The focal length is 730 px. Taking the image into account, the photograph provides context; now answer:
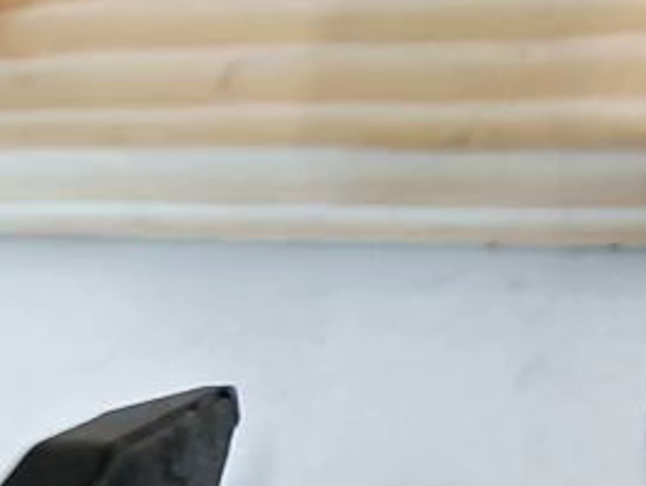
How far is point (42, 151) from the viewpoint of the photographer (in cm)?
12.4

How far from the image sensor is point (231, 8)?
0.380 feet

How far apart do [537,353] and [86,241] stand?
3.56 inches

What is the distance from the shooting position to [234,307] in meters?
0.131

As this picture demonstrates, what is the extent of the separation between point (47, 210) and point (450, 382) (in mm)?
77

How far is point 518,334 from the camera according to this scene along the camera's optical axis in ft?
0.357

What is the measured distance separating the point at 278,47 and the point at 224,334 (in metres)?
0.049

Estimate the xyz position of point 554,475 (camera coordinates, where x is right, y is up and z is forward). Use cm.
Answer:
(3.3, -3.3, 9.8)

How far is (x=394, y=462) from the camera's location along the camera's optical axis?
10.8 centimetres

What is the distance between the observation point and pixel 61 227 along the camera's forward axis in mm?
144

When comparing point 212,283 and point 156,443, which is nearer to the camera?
point 156,443

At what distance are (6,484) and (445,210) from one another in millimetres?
67

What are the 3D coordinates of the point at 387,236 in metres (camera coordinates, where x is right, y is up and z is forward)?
(0.011, 0.001, 0.120)

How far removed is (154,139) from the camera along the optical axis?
115 mm

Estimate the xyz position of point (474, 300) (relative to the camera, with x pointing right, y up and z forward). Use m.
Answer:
(0.024, -0.009, 0.114)

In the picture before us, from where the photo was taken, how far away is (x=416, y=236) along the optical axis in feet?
0.386

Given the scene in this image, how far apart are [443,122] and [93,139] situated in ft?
0.177

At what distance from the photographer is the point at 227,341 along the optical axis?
129 mm

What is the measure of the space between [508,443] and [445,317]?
2.3 centimetres
